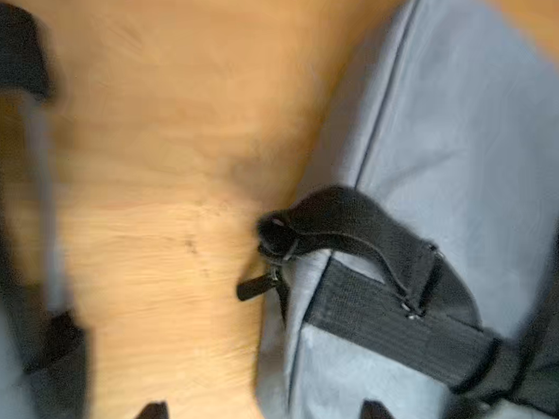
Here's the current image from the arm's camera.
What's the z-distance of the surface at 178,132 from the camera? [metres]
Approximately 0.226 metres.
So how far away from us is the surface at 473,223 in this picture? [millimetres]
Approximately 239 millimetres.
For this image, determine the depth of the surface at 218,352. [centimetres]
The camera is 22.0 centimetres from the surface at 218,352.
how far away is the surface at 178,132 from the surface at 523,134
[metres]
0.234 metres or so.
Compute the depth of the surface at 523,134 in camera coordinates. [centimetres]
I'd estimate 26.2 centimetres.
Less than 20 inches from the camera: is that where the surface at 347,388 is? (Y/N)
Y
